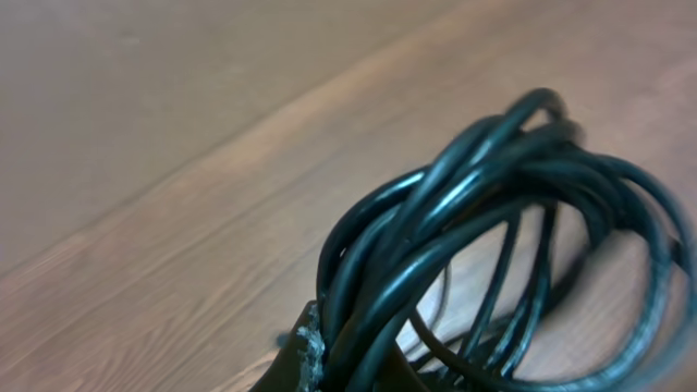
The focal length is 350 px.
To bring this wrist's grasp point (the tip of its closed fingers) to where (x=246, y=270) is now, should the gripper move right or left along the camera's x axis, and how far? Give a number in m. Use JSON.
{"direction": "left", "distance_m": 0.145}

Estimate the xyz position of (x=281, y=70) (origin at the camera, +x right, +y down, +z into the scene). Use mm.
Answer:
(-117, -218, 609)

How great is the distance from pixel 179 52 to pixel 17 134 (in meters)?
0.238

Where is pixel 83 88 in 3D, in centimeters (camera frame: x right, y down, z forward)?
(-36.0, -14.6, 47.4)

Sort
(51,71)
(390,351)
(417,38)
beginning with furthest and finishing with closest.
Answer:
(417,38) → (51,71) → (390,351)

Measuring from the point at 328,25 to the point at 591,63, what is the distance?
1.416 ft

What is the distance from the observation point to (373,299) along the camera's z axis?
76mm

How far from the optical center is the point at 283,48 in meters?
0.586

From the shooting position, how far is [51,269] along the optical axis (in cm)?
57.8

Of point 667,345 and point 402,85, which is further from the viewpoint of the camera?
point 402,85

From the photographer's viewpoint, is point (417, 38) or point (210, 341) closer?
point (210, 341)

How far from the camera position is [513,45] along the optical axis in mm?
614

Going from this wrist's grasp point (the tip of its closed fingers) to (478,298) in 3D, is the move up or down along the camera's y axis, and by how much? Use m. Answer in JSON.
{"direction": "down", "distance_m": 0.087}

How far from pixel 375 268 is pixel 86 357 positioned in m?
0.585

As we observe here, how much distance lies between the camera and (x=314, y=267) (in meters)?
0.481

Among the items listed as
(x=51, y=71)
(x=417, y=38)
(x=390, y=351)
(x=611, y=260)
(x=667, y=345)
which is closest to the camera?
(x=390, y=351)

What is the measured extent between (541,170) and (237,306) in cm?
46.4

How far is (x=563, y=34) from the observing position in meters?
0.602

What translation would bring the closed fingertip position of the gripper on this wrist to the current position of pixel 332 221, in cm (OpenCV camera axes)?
(-2.3, 0.2, 41.6)

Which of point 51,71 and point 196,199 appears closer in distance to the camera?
point 51,71

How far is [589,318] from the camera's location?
1.257 feet

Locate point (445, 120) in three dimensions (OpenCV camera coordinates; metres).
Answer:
(0.153, -0.121, 0.561)

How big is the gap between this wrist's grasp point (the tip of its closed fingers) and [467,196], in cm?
4.6

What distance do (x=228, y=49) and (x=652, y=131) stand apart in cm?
61.8

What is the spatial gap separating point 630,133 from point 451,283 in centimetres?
33.0

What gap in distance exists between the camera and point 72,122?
49.5 cm

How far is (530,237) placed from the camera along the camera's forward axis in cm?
42.6
